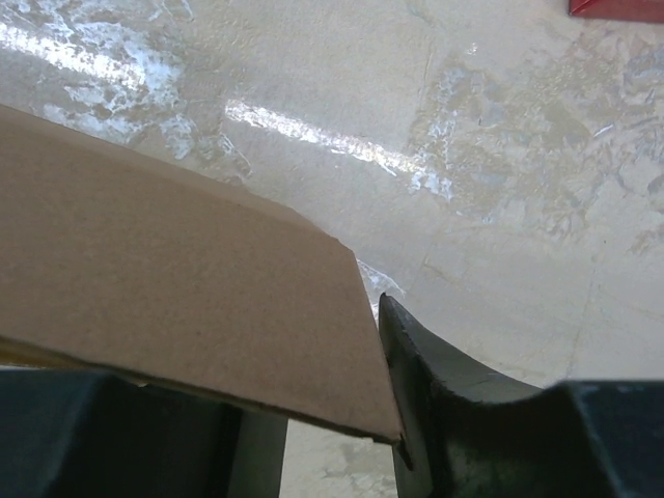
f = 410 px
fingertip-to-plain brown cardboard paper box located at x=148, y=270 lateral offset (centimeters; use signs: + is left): 4.3
